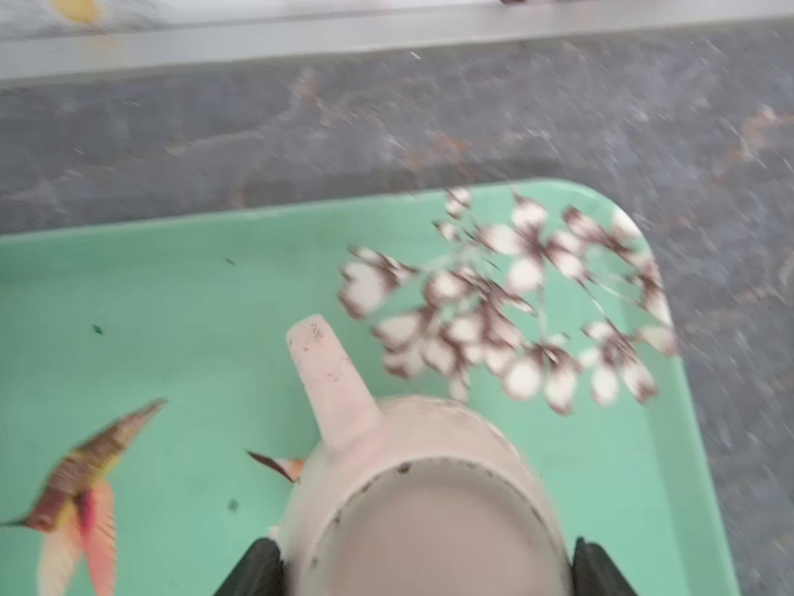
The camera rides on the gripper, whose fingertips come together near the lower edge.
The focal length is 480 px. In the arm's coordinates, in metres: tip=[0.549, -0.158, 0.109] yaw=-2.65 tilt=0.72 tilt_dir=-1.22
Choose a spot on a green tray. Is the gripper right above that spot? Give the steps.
Green tray: pixel (36, 334)
Spot straight below the gripper: (394, 493)
Offset right in the image ≈ -0.140 m
Offset up in the image ≈ 0.058 m
Image right, in the arm's axes = (cos(yaw), sin(yaw)) = (cos(-2.65), sin(-2.65)) = (-0.882, -0.472)
Image up, in the arm's axes = (-sin(yaw), cos(yaw)) = (0.472, -0.882)
Move = offset right * image right + offset up * image up = -0.140 * (-0.882, -0.472) + 0.058 * (0.472, -0.882) = (0.151, 0.015) m
New position = tip + move = (0.549, -0.158) + (0.151, 0.015) = (0.700, -0.143) m
Distance to move = sqrt(0.151^2 + 0.015^2) = 0.152 m
Lined up (within 0.02 m)? 0.152 >= 0.02, so no
